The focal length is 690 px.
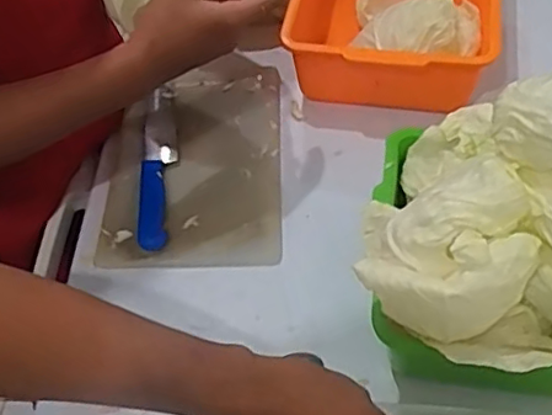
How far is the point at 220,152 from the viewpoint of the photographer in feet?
2.597

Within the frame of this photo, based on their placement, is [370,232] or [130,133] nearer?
[370,232]

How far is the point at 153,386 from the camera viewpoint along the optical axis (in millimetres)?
433

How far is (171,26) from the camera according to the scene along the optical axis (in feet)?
2.013

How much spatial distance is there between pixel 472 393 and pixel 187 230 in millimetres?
322

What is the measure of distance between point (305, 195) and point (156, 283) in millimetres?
187

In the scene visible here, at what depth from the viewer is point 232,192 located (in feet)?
2.483

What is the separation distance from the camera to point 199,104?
33.29 inches

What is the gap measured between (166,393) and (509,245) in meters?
0.254

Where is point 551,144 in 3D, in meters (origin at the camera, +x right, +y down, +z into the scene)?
(0.182, -0.041, 0.461)

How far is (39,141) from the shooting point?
61.7 centimetres

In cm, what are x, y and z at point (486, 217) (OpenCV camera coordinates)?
(14.6, 0.7, 48.3)

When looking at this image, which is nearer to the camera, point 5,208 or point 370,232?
point 370,232

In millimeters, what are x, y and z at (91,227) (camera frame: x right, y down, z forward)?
(-201, 21, 741)

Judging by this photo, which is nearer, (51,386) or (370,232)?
(51,386)

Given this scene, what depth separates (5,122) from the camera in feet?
1.938

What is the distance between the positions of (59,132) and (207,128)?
23.3 centimetres

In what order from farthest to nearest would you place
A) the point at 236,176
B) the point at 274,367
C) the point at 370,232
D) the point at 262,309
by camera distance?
the point at 236,176
the point at 262,309
the point at 370,232
the point at 274,367

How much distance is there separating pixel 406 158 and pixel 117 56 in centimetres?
28.7

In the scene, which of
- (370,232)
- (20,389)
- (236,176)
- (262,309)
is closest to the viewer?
(20,389)

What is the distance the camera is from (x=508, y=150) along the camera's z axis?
19.45 inches

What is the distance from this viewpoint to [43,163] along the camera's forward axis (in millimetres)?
731

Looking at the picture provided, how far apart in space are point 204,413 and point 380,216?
22.7cm
